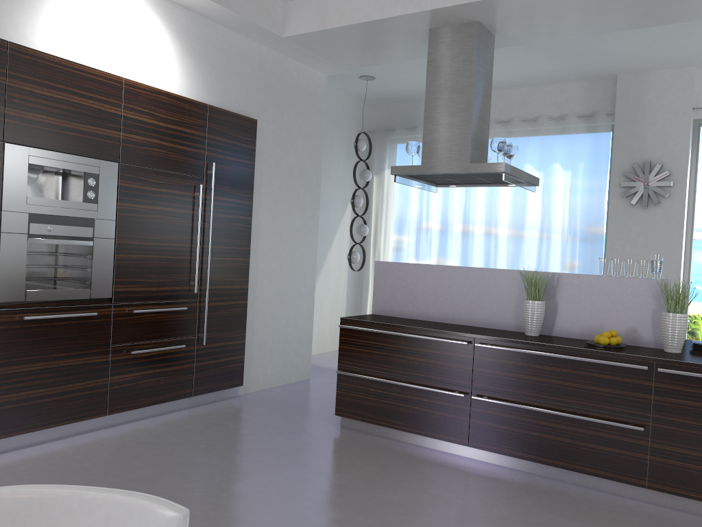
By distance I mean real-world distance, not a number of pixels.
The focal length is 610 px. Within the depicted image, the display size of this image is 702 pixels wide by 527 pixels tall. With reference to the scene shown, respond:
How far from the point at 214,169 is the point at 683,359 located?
3.67 m

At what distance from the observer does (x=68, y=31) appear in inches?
157

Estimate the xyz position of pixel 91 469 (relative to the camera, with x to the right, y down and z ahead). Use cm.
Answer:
(-153, 121, 357)

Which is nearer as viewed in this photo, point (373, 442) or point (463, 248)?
point (373, 442)

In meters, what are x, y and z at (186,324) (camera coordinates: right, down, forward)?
(-1.32, 0.49, 4.90)

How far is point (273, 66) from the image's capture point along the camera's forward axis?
5683 millimetres

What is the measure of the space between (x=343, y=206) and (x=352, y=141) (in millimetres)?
919

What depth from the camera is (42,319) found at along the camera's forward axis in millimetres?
3888

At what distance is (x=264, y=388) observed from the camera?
585cm

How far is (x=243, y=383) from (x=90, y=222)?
2.09 metres

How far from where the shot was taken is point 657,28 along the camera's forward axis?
17.7 ft

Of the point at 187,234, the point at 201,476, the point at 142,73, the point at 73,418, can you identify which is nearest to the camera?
the point at 201,476

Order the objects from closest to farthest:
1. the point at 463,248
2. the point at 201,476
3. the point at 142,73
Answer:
1. the point at 201,476
2. the point at 142,73
3. the point at 463,248

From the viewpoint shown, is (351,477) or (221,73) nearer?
(351,477)

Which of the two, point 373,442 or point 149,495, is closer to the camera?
point 149,495

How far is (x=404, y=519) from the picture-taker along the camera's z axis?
10.3 ft

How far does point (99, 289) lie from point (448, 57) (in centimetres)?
316

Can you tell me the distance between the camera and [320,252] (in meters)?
7.95

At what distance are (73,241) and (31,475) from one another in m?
1.46

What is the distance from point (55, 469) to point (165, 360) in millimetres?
1298

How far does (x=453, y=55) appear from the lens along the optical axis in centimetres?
480

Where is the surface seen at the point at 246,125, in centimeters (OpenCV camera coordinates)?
(-92, -121, 534)

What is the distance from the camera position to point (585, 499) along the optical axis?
355cm
